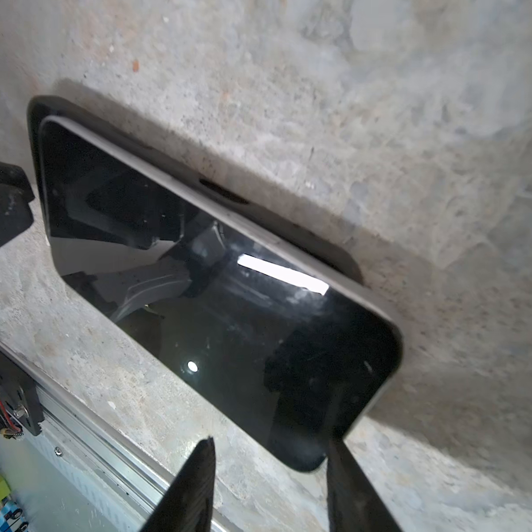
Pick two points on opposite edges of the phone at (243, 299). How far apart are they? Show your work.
True size ~ 15.8 cm
Opposite edges: (29, 122), (370, 404)
Size in pixels = sqrt((370 - 29)**2 + (404 - 122)**2) = 442 px
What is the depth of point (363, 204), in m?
0.082
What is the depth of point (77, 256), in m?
0.140
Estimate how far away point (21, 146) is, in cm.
15.5
